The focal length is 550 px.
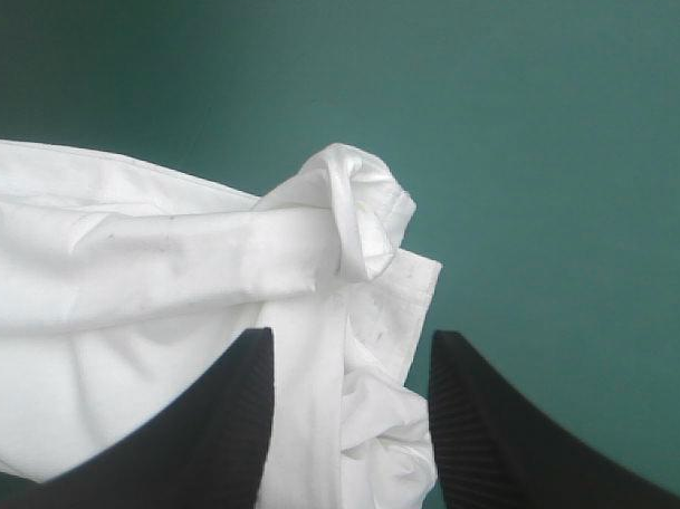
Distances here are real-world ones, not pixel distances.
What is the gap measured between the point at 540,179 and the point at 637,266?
63 mm

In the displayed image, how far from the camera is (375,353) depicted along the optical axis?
0.880ft

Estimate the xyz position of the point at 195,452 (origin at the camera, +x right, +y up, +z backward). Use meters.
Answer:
(-0.019, -0.026, -0.075)

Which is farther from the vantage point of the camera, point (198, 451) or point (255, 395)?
point (255, 395)

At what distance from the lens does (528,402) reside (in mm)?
91

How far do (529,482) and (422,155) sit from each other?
22.2cm

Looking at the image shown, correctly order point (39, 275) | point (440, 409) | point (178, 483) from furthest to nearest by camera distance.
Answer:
point (39, 275) > point (440, 409) > point (178, 483)

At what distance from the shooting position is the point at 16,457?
25.4 cm

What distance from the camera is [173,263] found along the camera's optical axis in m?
0.248

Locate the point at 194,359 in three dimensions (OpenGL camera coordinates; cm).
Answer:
(-6.6, -4.8, -25.7)

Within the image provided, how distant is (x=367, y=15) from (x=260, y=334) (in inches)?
8.57

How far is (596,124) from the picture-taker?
10.89 inches

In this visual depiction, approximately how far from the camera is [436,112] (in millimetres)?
276

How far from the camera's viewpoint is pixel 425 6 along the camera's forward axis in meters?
0.280

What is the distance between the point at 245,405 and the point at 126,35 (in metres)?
0.244

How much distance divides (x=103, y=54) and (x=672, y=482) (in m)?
0.344

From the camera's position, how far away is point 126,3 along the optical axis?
27.6cm

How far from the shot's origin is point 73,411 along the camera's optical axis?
255 mm

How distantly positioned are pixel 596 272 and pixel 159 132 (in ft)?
0.743

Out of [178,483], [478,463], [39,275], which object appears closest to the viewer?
[178,483]

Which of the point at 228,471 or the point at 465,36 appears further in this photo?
the point at 465,36

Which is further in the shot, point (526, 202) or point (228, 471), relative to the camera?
point (526, 202)

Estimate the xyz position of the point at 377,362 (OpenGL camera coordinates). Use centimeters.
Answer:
(1.8, -5.1, -26.7)
